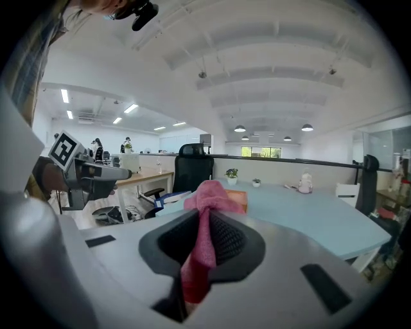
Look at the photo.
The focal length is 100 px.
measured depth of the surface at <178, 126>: 18 feet
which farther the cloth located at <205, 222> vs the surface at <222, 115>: the surface at <222, 115>
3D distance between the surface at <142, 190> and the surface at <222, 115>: 16 feet
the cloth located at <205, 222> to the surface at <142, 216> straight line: 6 feet
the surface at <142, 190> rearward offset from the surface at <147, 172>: 2 feet
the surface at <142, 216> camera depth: 4 feet
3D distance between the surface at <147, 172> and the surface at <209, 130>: 14 feet
